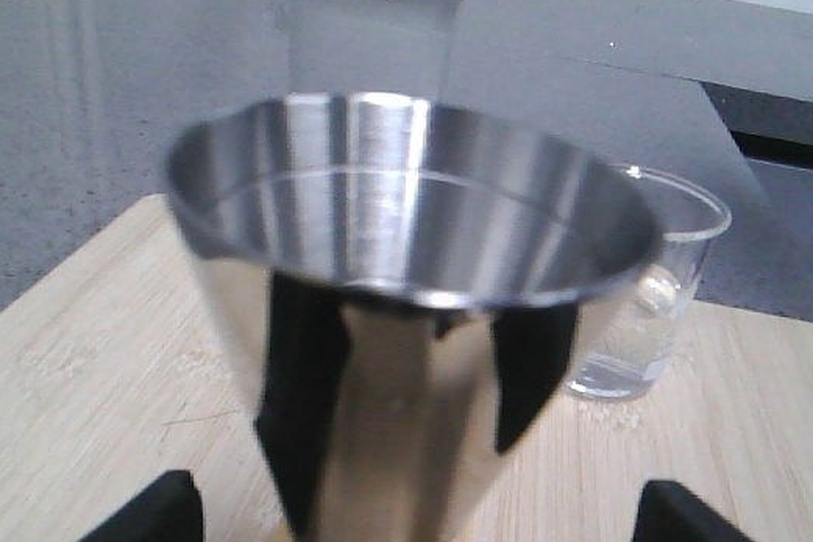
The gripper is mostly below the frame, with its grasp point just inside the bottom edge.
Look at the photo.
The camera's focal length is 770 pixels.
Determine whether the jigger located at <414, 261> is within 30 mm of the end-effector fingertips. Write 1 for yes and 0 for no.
0

